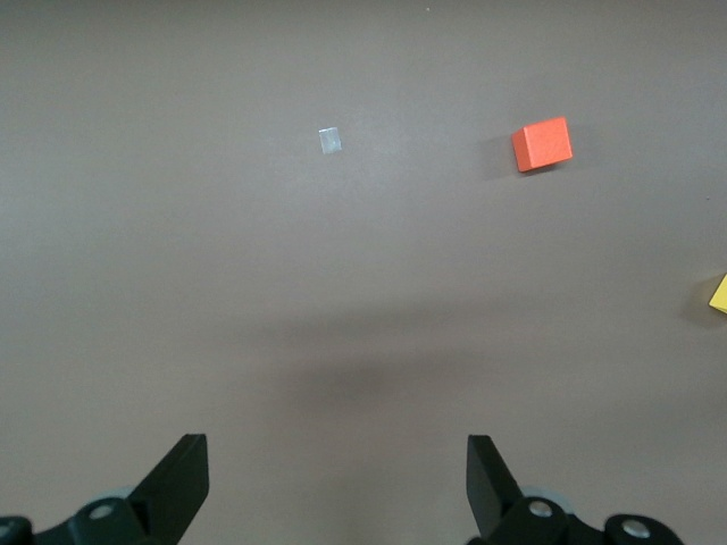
### Give an estimate of the distance between point (533, 198) and point (457, 124). Give it in m.
about 0.135 m

### Give an estimate of the distance between point (680, 422) and the orange-red cube seen at (541, 144). Give it in m.
about 0.431 m

### Give an estimate of the distance between point (197, 345) and point (586, 237). Give it in m.
about 0.536 m

### Give an estimate of the distance between point (406, 49) and point (556, 451). Give it in m.
about 0.570 m

### Which is at a greater distance from the camera, point (556, 451) or the orange-red cube seen at (541, 144)?
point (556, 451)

### Is distance camera to point (457, 124) smaller than 0.3 m?
no

### What's the camera's distance to point (197, 345) (m)?
about 0.595 m

### Is the gap between the camera and point (406, 49) smaller than 0.34 m?
no

